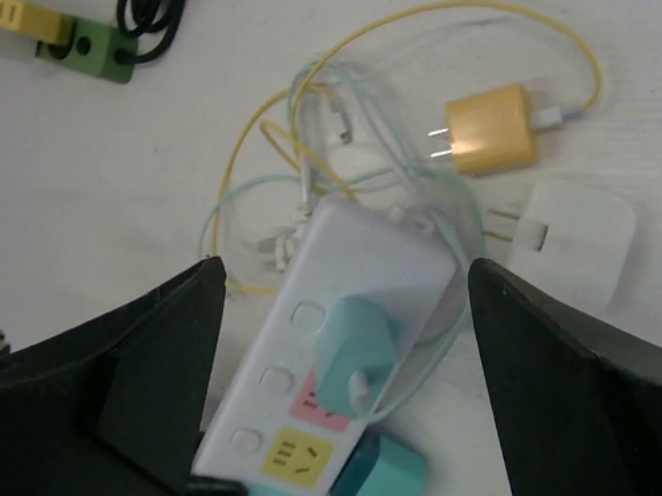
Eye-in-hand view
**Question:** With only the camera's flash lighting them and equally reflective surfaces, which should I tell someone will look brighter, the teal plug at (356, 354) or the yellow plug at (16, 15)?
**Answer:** the teal plug

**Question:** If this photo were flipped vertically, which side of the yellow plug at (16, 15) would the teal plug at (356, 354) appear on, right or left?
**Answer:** right

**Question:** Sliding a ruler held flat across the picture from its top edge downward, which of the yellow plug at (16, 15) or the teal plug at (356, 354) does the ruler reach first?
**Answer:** the yellow plug

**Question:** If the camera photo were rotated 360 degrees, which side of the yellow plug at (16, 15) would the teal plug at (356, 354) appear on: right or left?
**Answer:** right

